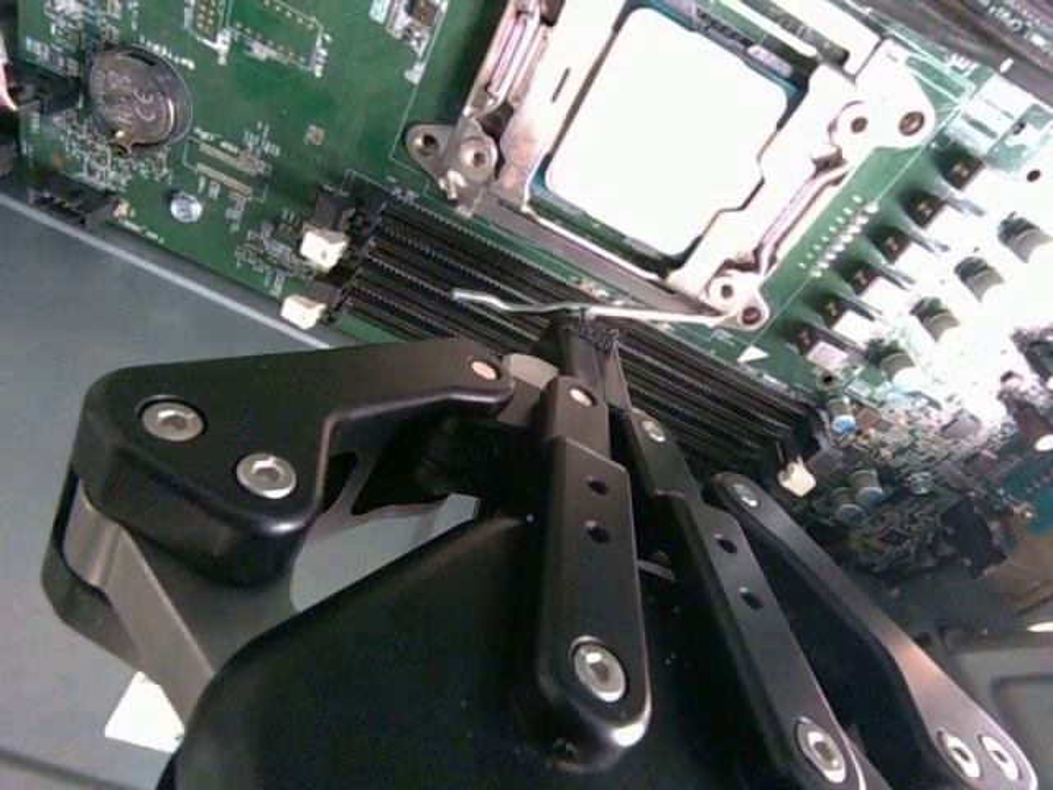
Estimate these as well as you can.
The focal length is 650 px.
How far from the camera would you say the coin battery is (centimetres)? 15.1
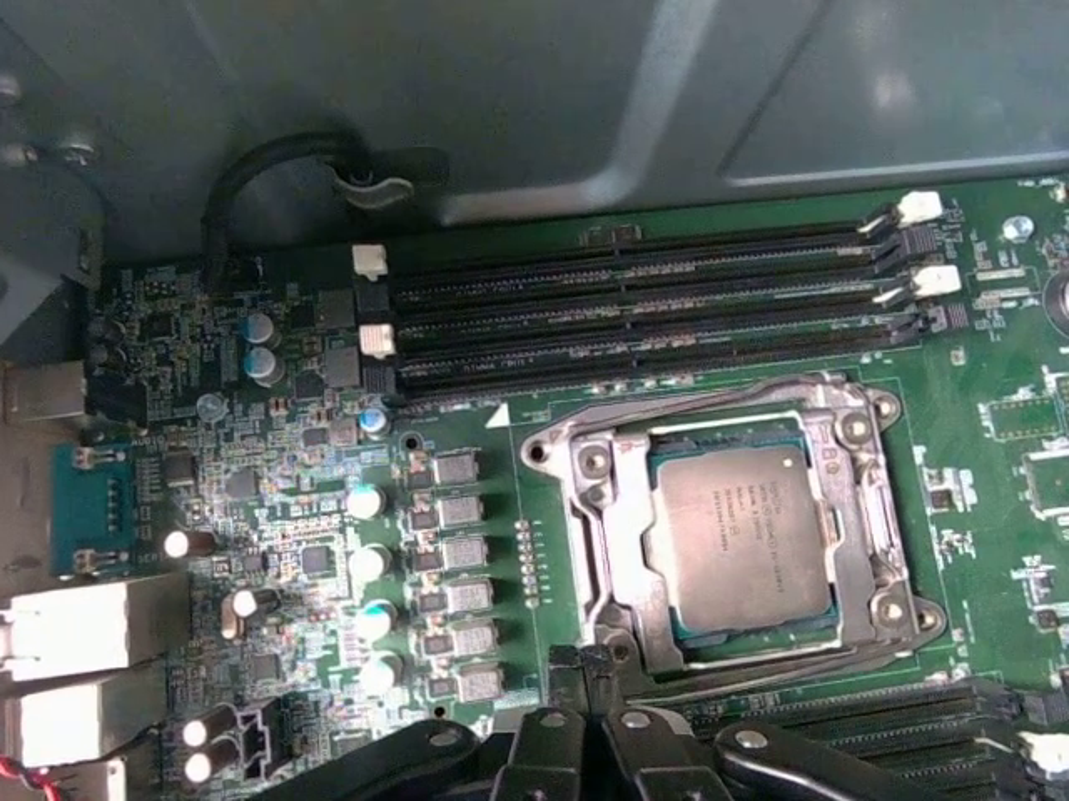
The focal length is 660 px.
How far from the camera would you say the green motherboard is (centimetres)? 17.9
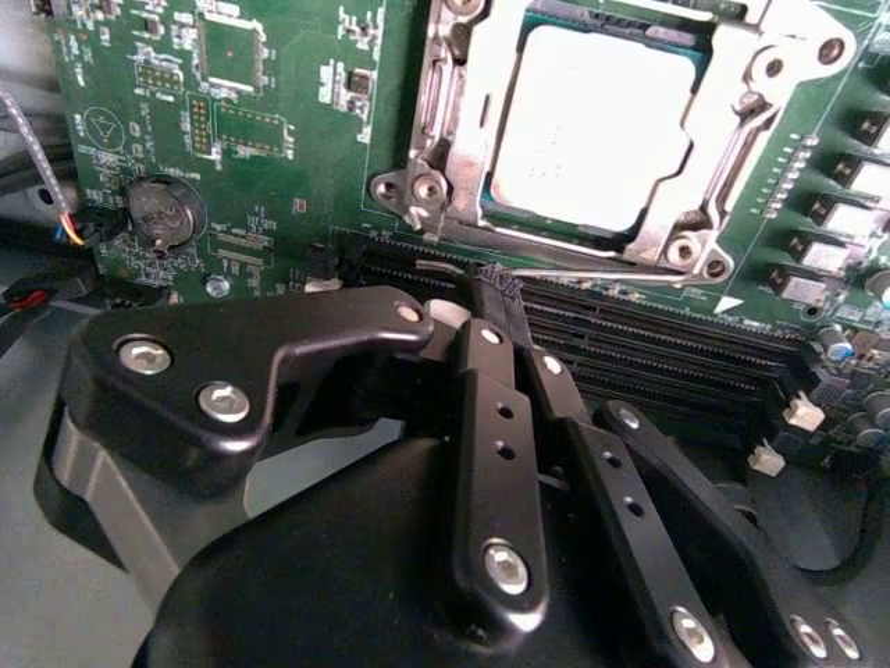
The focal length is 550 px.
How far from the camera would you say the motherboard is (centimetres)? 14.3
